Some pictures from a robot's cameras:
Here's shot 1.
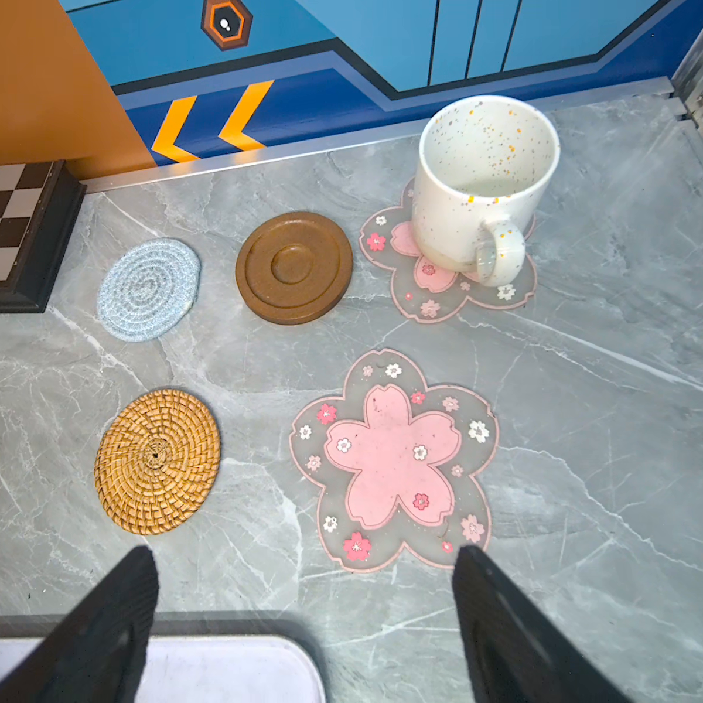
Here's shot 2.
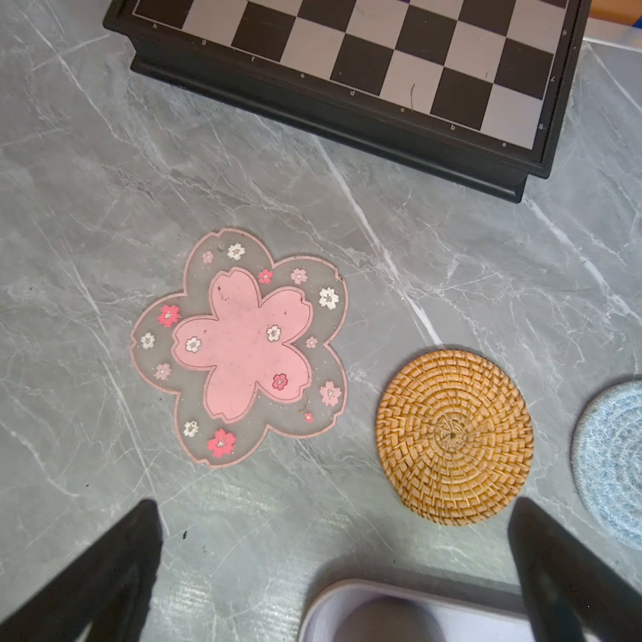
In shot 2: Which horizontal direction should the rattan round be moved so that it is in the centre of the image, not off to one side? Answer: left
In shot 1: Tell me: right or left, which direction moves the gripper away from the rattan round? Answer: right
